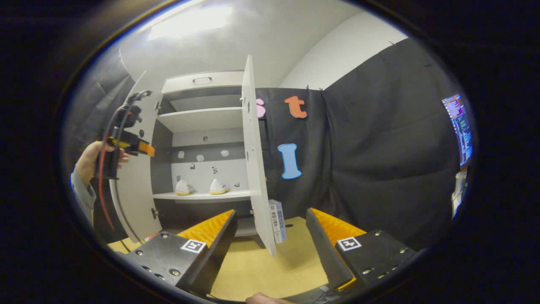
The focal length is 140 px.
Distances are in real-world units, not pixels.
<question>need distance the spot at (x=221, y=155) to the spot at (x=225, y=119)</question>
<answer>Around 10.0in, point to point.</answer>
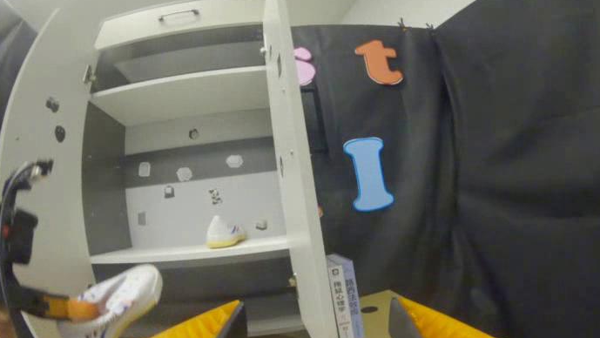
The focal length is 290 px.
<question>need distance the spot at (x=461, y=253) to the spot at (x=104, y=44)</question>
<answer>Around 62.2in, point to point.</answer>
